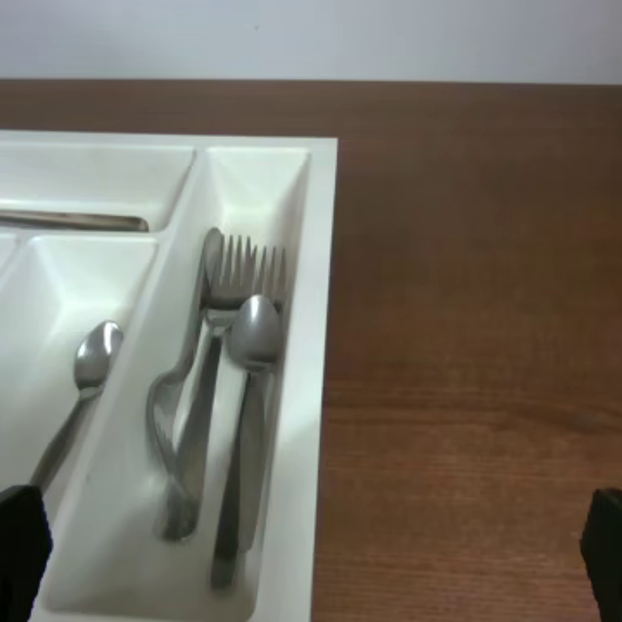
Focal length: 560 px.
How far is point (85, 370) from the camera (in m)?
0.300
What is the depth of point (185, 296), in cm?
33.2
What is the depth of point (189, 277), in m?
0.341
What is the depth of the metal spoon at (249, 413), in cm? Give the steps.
Physical span ≈ 13.4 cm
Opposite edges: (240, 552), (257, 296)
Span in the image = √((257 − 240)² + (552 − 296)²) = 257 px
Distance from the camera = focal length × physical span ÷ span in the image = 560 × 13.4 ÷ 257 = 29.2 cm
